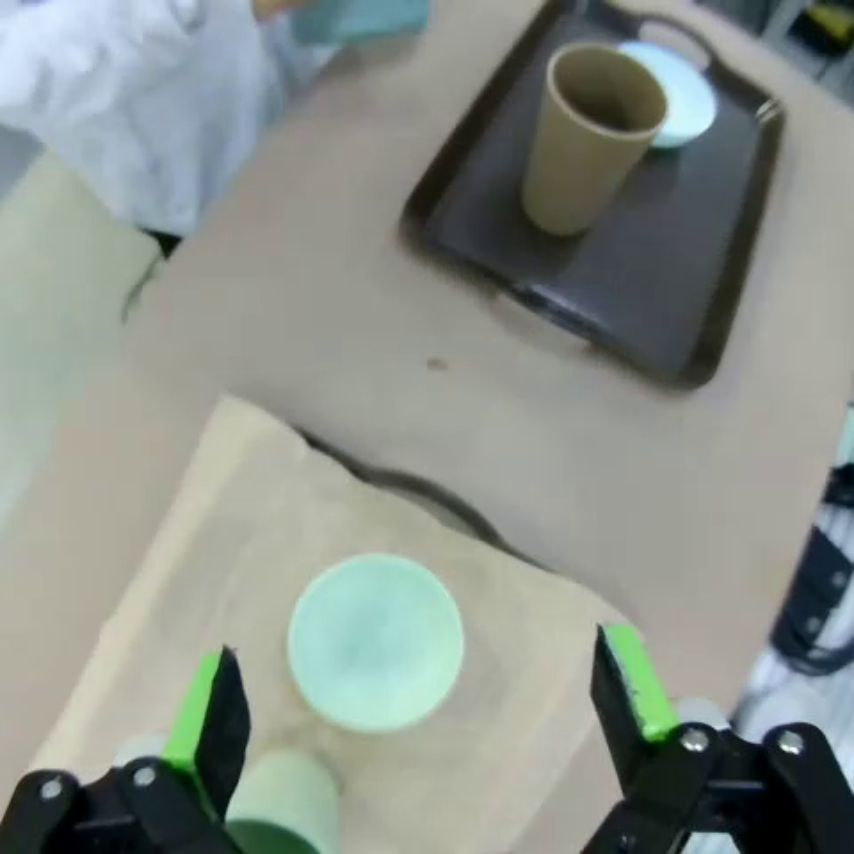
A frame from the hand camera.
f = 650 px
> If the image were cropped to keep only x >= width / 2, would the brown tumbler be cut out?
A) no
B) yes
A
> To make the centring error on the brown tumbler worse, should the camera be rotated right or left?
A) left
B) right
A
